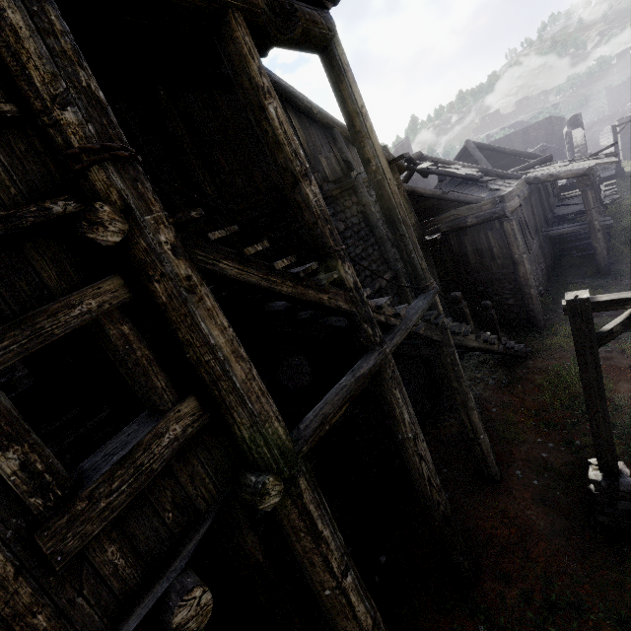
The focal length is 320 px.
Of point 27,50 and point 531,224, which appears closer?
point 27,50

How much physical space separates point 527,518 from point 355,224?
795 centimetres

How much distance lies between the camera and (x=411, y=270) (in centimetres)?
634

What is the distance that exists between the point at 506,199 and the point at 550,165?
6943 millimetres

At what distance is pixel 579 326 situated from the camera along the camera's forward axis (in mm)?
4879

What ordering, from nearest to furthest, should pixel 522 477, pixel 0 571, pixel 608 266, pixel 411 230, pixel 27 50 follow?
1. pixel 0 571
2. pixel 27 50
3. pixel 411 230
4. pixel 522 477
5. pixel 608 266

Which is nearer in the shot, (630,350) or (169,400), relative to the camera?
(169,400)

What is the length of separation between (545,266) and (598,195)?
5738 millimetres

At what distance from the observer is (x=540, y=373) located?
10523 mm

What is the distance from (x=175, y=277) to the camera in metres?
2.78

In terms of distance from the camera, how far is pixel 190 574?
8.07ft

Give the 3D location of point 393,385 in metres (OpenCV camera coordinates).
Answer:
(1.24, 1.11, 4.99)

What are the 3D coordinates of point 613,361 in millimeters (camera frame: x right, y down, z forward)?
(9335, 1435, 9875)

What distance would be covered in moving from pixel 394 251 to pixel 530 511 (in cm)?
734

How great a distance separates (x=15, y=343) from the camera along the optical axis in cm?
213

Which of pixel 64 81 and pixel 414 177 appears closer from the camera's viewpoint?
pixel 64 81

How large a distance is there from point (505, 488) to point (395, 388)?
16.4 ft

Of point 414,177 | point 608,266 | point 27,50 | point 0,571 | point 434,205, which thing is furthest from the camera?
point 414,177

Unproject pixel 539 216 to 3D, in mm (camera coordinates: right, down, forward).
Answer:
(11697, -5167, 16453)

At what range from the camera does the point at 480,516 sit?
7066 millimetres

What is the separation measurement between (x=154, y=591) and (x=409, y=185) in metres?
14.8

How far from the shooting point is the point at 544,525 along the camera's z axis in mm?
6488

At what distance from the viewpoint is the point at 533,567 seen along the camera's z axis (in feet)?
19.3
